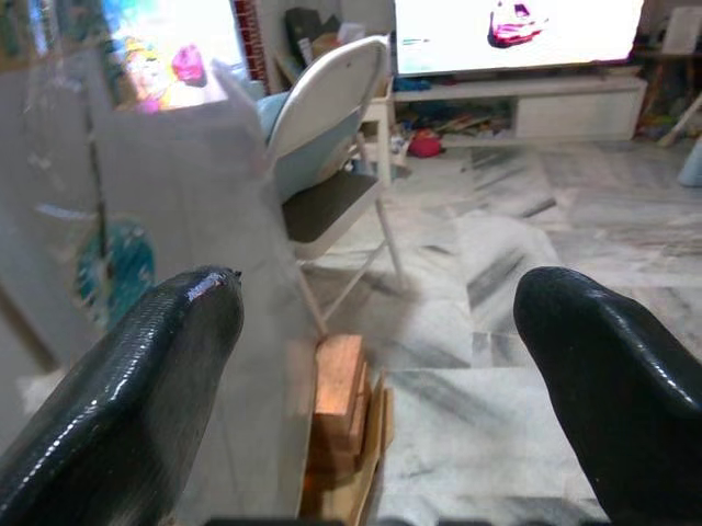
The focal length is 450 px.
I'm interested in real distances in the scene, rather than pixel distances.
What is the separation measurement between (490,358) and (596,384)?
1.125 meters

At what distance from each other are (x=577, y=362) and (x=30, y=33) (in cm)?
29.2

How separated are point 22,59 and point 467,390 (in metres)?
1.028

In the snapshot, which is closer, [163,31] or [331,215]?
[163,31]

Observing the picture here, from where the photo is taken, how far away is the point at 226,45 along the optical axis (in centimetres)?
55.0

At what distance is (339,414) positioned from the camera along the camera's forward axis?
811mm

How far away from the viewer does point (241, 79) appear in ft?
2.005

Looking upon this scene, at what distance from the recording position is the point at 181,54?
414 mm

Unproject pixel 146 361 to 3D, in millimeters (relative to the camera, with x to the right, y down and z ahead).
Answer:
(-29, 14, 62)

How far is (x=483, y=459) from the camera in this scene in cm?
91.6

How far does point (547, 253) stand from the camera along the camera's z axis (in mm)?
1483

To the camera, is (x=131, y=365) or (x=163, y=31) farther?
(x=163, y=31)

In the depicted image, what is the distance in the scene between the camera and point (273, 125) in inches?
30.63

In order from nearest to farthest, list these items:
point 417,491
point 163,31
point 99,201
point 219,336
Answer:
point 219,336, point 99,201, point 163,31, point 417,491

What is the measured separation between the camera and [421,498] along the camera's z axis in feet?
2.834

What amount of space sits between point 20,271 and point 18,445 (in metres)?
0.211

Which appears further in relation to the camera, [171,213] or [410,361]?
[410,361]

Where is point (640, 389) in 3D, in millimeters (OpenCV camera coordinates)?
(42, 19, 64)

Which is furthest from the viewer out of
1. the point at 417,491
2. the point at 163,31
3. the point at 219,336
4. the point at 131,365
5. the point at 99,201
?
the point at 417,491

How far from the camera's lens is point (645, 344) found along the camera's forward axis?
6.6 centimetres

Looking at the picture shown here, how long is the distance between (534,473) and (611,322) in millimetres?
965

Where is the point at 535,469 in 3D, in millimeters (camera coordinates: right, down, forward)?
(368, 417, 889)

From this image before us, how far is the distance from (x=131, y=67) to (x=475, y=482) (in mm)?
899
